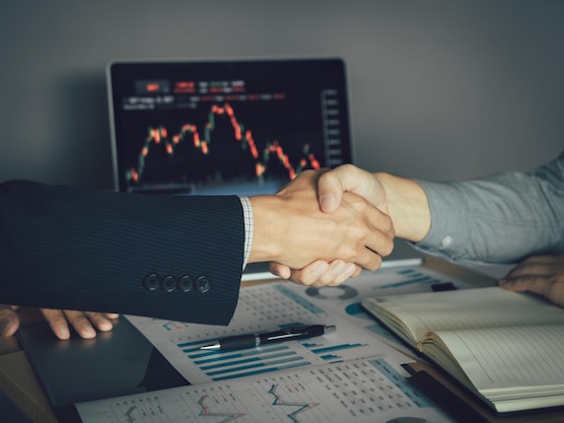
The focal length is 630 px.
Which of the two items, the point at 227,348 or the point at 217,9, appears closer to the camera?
the point at 227,348

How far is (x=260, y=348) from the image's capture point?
814 millimetres

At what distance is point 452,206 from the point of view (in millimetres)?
1129

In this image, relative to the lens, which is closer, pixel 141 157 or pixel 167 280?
pixel 167 280

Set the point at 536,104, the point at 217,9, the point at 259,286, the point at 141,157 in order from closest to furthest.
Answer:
the point at 259,286 < the point at 141,157 < the point at 217,9 < the point at 536,104

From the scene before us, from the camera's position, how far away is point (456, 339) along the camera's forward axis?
74cm

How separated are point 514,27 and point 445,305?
54.0 inches

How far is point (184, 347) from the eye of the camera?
0.82 metres

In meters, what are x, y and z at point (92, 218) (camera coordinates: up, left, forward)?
(-0.01, 0.23, 0.77)

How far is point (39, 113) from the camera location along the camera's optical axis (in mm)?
1530

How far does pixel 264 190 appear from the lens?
1455 mm

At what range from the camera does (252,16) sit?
66.9 inches

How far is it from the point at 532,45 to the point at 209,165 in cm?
121

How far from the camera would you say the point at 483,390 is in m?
0.65

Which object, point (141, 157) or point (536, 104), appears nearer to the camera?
point (141, 157)

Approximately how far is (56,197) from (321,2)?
1.20 m

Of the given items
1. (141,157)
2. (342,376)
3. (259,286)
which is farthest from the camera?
(141,157)

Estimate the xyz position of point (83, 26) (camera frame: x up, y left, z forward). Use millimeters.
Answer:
(455, 488, 1546)

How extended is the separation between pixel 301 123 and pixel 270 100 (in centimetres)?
9

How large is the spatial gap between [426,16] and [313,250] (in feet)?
3.87

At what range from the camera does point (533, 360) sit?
2.33ft

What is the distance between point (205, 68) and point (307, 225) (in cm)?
61

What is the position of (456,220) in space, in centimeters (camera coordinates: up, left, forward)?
(-2, -32, 112)
